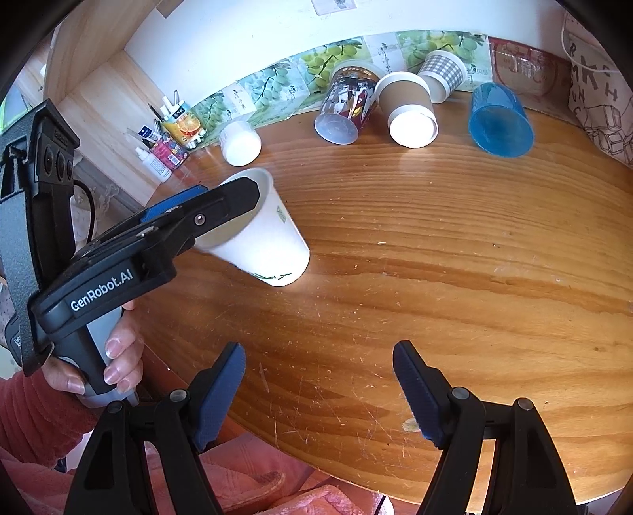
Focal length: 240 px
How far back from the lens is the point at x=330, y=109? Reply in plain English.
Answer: The point at x=330, y=109 has a depth from the camera of 0.223 m.
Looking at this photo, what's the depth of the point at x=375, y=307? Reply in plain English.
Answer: The point at x=375, y=307 is at a depth of 0.173 m.
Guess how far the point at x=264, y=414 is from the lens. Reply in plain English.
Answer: The point at x=264, y=414 is at a depth of 0.167 m.
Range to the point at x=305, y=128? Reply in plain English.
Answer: In camera coordinates, the point at x=305, y=128 has a depth of 0.330 m.
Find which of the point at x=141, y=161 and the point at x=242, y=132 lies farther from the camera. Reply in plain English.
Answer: Seen from the camera, of the point at x=141, y=161 and the point at x=242, y=132 the further one is the point at x=141, y=161.
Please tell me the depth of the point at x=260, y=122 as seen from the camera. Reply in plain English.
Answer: Relative to the camera, the point at x=260, y=122 sits at a depth of 0.415 m.
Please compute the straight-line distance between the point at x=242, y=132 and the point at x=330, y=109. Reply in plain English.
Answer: The 3D distance between the point at x=242, y=132 and the point at x=330, y=109 comes to 0.156 m.
